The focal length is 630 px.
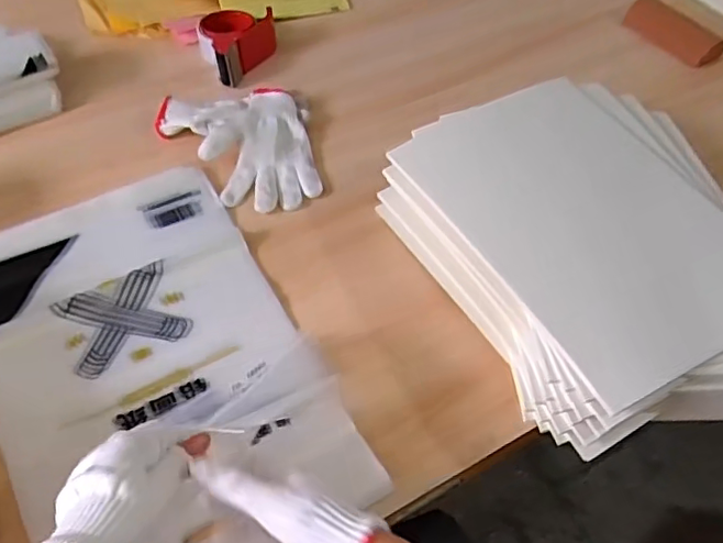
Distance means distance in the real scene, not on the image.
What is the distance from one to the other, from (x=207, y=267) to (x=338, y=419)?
0.244m

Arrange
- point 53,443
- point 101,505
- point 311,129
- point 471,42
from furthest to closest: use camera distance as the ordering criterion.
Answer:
point 471,42 → point 311,129 → point 53,443 → point 101,505

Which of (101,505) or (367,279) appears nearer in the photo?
(101,505)

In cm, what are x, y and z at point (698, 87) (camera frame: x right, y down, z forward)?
(52.2, -28.5, 97.3)

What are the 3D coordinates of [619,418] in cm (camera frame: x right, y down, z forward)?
(22.3, 12.7, 54.4)

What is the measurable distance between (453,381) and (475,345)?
0.051 metres

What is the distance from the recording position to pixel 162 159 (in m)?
0.833

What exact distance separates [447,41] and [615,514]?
3.693 ft

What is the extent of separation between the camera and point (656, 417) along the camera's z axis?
0.636 metres

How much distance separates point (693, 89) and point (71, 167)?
919 millimetres

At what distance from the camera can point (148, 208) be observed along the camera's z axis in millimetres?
776

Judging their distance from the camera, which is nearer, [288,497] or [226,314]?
[288,497]

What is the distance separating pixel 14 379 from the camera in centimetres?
63.1

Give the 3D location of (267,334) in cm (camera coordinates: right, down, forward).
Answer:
(-10.0, 6.7, 66.7)

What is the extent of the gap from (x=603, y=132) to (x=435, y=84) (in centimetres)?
33.0

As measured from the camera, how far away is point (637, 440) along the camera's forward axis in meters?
1.455

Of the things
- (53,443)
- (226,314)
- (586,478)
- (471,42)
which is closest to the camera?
(53,443)

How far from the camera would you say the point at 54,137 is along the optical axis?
853 millimetres

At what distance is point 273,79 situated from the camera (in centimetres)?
97.3

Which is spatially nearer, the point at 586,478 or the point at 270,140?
the point at 270,140

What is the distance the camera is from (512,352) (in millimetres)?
639

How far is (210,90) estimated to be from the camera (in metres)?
0.952

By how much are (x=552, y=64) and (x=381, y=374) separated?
0.637m
